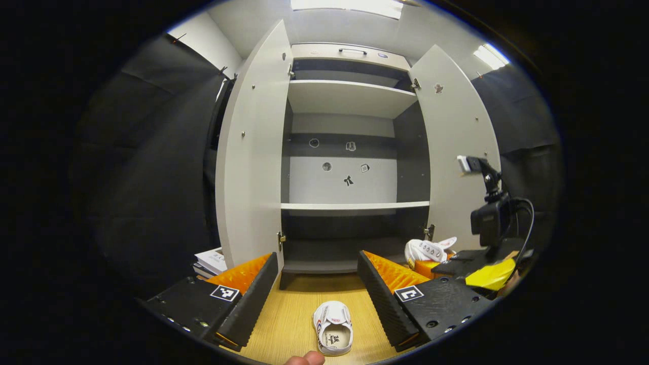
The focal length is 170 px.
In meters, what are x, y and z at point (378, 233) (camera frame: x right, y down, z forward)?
(0.243, 0.252, 0.653)

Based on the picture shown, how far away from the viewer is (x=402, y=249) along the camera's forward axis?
18.96 inches

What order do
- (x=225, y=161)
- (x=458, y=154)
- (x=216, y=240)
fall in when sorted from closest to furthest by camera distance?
(x=225, y=161), (x=458, y=154), (x=216, y=240)

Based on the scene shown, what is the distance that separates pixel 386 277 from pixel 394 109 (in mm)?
686

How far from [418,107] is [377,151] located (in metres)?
0.275

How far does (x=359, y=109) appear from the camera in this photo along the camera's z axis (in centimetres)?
60.4

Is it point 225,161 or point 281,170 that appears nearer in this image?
point 225,161

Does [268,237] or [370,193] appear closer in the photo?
[268,237]

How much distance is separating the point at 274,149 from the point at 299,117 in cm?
34.9

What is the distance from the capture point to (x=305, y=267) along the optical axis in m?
0.391

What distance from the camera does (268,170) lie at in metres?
0.334

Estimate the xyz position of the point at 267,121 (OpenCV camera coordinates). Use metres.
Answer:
(-0.116, -0.148, 0.304)

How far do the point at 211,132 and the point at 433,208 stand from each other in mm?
1230

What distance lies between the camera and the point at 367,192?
653mm

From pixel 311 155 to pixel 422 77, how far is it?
0.566 metres

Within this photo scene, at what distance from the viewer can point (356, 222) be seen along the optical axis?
25.49 inches

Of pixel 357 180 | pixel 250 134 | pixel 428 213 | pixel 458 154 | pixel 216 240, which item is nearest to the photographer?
pixel 250 134

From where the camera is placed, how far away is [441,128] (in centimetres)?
35.5

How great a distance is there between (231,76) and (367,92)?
115.1 centimetres

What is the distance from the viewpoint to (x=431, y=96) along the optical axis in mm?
361

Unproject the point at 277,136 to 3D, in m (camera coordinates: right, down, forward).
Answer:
(-0.116, -0.137, 0.387)

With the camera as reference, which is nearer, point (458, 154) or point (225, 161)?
point (225, 161)

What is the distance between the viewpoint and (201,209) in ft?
2.587
